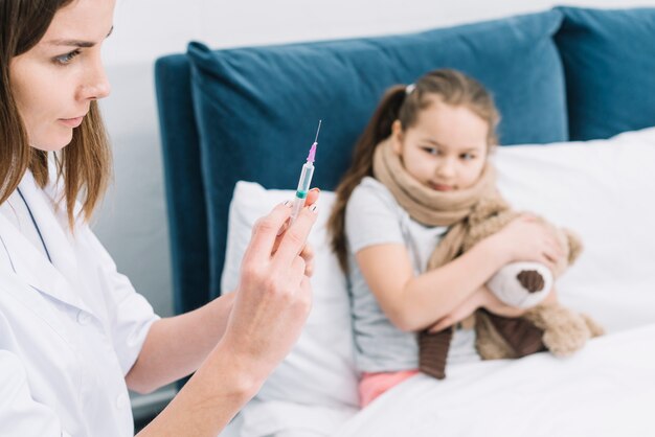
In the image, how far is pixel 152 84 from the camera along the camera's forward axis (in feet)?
5.45

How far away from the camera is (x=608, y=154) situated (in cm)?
176

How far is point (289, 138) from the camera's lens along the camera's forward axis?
1517 mm

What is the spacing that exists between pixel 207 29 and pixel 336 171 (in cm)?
44

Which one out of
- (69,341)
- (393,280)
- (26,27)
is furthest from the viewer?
(393,280)

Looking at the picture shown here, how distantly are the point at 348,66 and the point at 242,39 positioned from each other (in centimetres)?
28

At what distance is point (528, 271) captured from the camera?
1.36 m

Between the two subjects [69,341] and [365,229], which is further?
[365,229]

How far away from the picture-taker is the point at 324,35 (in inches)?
71.7

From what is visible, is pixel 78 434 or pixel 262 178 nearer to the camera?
pixel 78 434

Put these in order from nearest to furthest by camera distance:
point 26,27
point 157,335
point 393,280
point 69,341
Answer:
point 26,27 → point 69,341 → point 157,335 → point 393,280

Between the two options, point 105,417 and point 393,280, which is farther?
point 393,280

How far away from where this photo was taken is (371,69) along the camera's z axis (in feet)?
5.34

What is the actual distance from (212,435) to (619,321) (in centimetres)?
111

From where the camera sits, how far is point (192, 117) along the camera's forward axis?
1545 mm

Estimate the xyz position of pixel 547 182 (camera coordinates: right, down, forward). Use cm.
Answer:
(49, -8, 168)

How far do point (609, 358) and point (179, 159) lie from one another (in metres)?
0.91

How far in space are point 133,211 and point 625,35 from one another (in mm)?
1308

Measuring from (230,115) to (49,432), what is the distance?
0.82 m

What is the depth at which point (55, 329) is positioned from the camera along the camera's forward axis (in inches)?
36.0

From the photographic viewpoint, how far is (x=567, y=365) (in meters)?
1.33

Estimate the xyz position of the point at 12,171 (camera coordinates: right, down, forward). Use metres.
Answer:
(-0.36, -0.05, 0.85)

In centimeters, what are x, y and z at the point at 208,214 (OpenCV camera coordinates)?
(-24, -1, 153)
